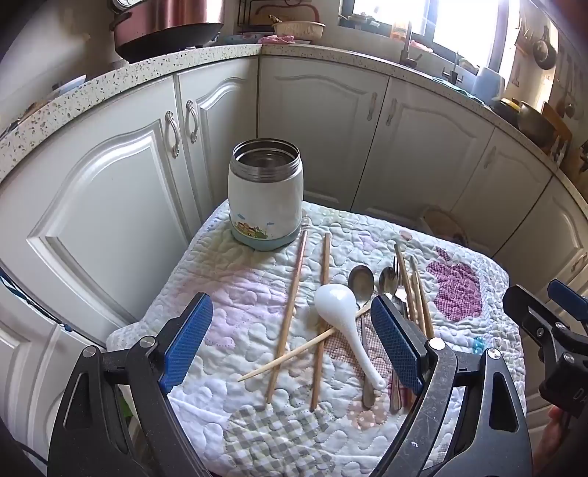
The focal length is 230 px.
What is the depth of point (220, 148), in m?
0.622
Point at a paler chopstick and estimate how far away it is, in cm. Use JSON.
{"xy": [280, 350], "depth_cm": 22.5}
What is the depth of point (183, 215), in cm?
54.0
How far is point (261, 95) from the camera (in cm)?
72.6
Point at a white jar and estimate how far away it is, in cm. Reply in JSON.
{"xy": [266, 178], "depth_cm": 23.7}
